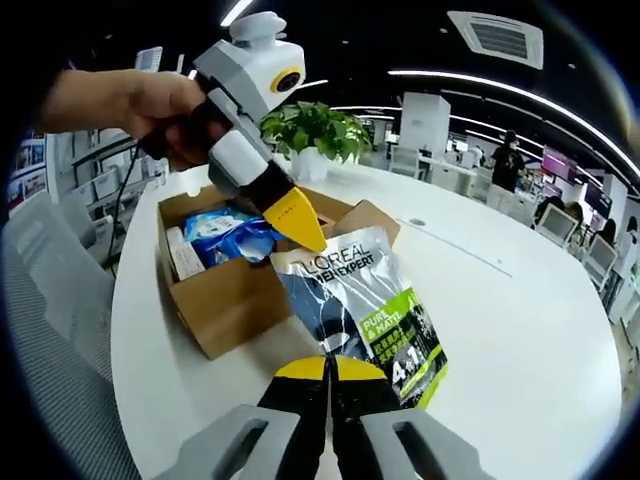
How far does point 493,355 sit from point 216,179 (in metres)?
0.308

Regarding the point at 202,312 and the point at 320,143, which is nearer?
the point at 202,312

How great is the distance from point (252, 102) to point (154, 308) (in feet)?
0.833

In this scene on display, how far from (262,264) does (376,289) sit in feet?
0.292

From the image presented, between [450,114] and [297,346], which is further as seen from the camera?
[450,114]

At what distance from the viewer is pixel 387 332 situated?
140 millimetres

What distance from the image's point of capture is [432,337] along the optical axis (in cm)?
15.8

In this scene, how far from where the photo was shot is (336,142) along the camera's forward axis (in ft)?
2.062

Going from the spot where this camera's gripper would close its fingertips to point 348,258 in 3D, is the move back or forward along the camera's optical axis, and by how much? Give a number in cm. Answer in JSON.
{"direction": "forward", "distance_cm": 2.2}

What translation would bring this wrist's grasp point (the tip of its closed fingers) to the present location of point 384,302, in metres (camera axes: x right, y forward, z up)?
(0.030, 0.023, 0.021)

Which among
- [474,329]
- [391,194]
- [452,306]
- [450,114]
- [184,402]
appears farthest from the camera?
[450,114]

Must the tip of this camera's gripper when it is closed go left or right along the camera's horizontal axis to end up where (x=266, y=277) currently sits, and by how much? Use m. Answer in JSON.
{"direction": "left", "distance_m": 0.062}

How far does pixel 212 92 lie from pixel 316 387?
16.5 cm

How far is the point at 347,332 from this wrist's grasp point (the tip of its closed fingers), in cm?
0.7

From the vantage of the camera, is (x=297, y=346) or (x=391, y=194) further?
(x=391, y=194)

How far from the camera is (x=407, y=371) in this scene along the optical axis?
0.432 ft

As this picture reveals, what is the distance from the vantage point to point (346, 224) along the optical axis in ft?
0.663

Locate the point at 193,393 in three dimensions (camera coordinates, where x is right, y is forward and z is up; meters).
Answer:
(-0.115, 0.124, -0.116)

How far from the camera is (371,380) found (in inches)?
3.06

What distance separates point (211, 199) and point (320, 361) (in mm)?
377

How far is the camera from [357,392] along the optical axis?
69mm

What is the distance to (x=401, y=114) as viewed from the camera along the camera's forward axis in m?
4.655

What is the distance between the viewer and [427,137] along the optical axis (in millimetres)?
4348

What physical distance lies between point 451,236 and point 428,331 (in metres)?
0.334

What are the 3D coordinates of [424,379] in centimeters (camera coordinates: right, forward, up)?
(7.7, 13.7, -9.9)

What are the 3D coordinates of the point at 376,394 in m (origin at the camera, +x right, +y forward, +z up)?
(0.018, 0.067, -0.052)

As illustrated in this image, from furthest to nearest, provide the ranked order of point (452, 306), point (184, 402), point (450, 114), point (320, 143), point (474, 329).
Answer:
point (450, 114)
point (320, 143)
point (452, 306)
point (474, 329)
point (184, 402)
